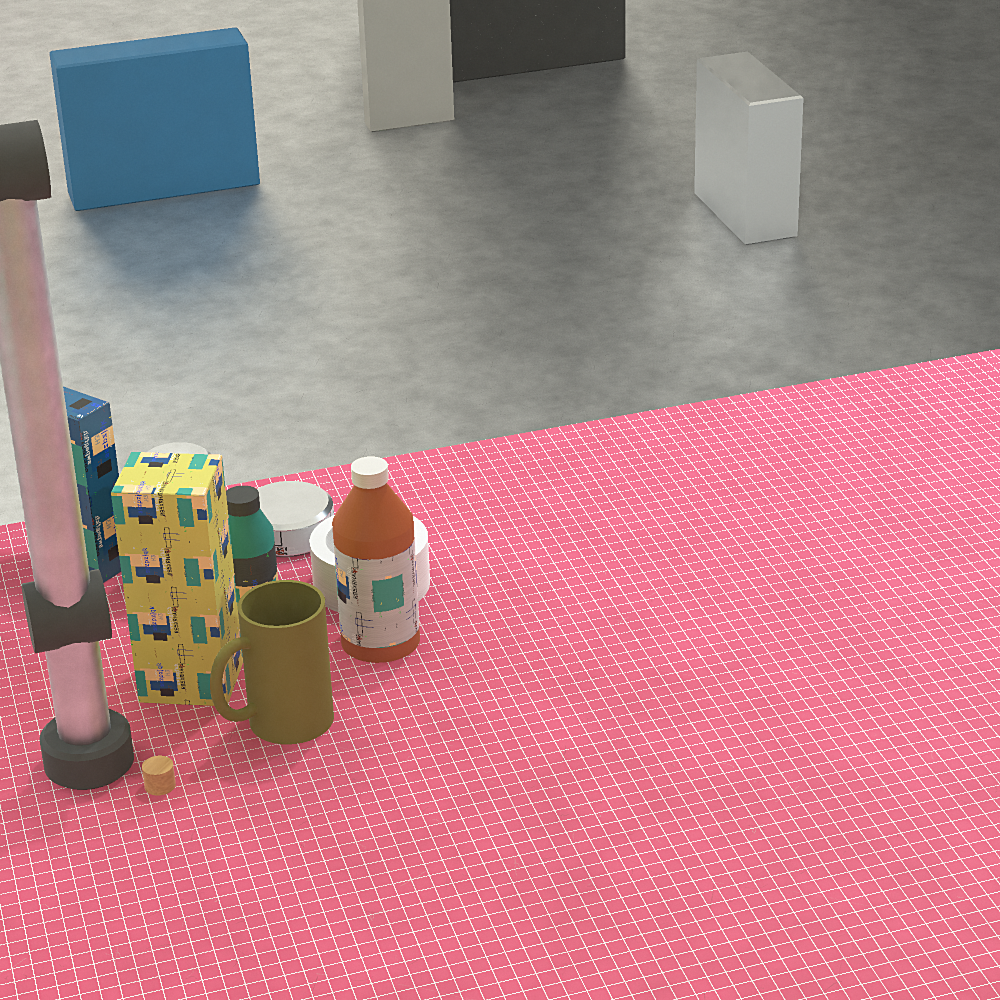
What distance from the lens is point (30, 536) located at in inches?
66.65

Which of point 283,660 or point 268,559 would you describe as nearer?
point 283,660

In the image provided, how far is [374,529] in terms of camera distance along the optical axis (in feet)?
6.127

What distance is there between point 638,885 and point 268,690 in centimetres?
34.0

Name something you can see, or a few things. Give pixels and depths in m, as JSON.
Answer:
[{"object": "can", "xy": [294, 514], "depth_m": 2.071}, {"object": "bottle", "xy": [375, 568], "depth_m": 1.880}]

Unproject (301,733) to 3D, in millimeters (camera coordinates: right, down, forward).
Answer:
(-158, 186, 1831)

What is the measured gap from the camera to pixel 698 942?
162.2 cm

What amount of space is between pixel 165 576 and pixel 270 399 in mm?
1838

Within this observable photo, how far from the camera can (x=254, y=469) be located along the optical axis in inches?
135.93

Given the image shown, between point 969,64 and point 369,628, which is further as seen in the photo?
point 969,64

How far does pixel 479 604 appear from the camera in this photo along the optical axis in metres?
2.001

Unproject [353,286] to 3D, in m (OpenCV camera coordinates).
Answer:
(-0.254, -0.371, 3.990)

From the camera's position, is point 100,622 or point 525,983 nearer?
point 525,983

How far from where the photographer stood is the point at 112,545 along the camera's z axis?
204.1 centimetres

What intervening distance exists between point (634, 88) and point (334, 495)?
2772 millimetres

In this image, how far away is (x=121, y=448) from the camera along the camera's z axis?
351.9cm

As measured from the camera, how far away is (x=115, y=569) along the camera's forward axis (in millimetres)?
2054

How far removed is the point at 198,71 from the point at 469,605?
96.91 inches
